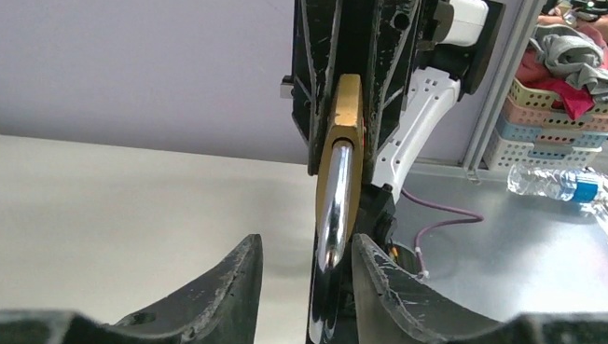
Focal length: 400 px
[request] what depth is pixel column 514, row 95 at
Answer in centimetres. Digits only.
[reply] 73.8
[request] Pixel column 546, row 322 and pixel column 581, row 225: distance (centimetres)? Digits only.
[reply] 83.8
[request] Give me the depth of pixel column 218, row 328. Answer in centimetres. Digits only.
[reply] 7.3
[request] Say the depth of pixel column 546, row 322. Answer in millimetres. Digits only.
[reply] 34
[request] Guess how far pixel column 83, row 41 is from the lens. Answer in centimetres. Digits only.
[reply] 75.0
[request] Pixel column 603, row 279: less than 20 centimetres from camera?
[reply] Nope.
